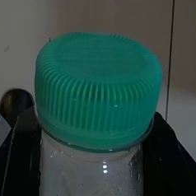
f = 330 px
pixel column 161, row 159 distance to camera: 7.9 centimetres
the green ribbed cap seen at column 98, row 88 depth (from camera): 6.6 centimetres
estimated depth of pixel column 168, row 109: 70.3 centimetres
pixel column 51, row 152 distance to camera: 7.6 centimetres
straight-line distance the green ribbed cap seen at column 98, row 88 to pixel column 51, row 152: 2.0 centimetres
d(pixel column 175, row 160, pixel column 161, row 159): 0.3 centimetres
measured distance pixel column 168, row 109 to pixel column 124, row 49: 64.3 centimetres
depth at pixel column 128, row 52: 7.3 centimetres
